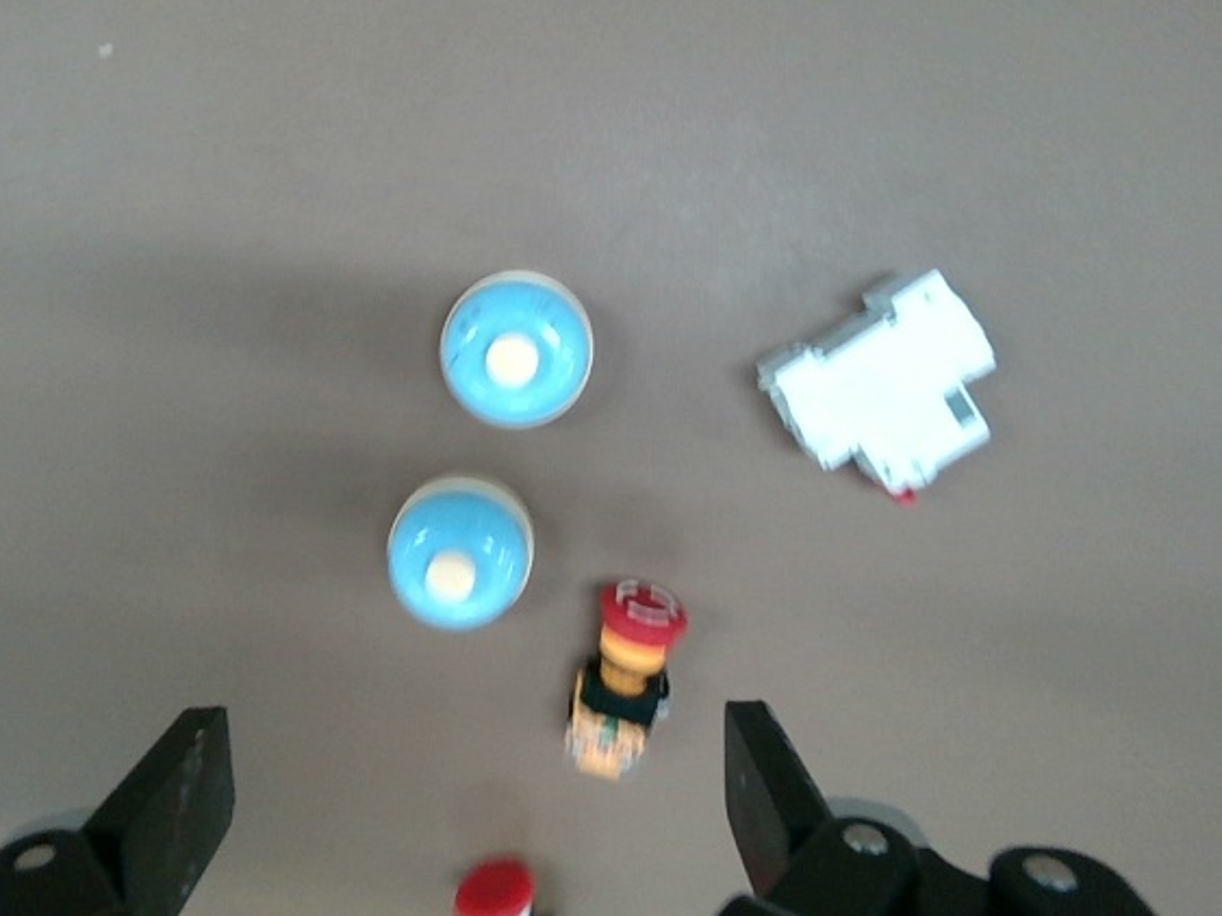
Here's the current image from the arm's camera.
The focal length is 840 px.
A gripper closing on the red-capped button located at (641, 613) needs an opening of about 0.037 meters.
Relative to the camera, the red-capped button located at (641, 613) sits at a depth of 0.354 meters.
